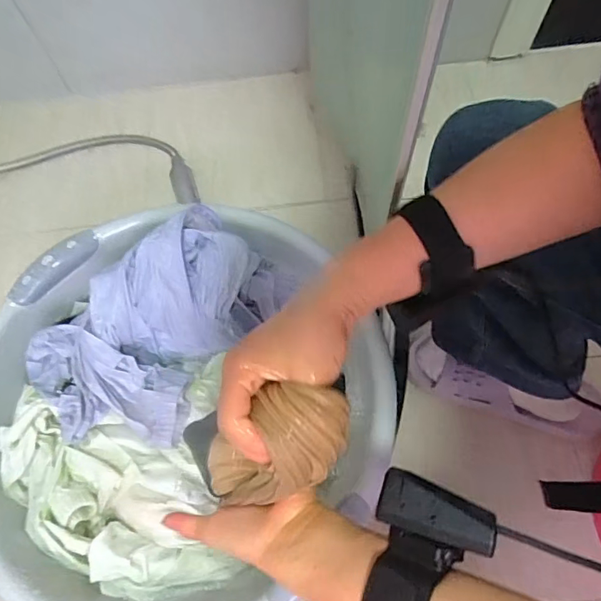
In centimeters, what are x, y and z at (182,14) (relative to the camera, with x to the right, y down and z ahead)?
(-20.7, -50.0, 84.7)

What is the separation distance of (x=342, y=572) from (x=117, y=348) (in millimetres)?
335

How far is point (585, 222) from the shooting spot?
11.92 inches

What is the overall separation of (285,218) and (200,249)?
12.38 inches

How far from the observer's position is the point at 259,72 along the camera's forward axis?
100.7 centimetres

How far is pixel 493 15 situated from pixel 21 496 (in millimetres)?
1023

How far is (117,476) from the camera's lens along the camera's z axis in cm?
48.3

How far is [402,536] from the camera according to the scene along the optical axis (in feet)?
0.962

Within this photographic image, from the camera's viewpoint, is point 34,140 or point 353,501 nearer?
point 353,501

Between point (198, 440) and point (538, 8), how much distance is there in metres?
0.964

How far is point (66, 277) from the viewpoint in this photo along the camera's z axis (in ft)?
1.867

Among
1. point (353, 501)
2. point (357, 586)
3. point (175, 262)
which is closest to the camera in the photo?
point (357, 586)

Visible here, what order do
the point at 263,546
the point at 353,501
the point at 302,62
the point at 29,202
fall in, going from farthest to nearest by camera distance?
the point at 302,62
the point at 29,202
the point at 353,501
the point at 263,546

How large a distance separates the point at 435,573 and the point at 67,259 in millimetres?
497

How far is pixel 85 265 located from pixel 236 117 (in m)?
0.418

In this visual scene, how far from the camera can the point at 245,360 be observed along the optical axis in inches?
11.16

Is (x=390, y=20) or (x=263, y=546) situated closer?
(x=263, y=546)

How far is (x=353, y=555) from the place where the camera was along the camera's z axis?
293mm

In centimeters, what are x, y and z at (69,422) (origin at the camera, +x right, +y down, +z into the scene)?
(-23.0, 12.1, 48.3)

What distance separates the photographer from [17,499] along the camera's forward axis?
0.496 meters

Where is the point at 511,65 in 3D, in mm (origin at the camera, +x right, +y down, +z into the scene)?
(426, -475, 977)

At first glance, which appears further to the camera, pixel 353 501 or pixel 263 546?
pixel 353 501

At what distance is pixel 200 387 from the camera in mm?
535
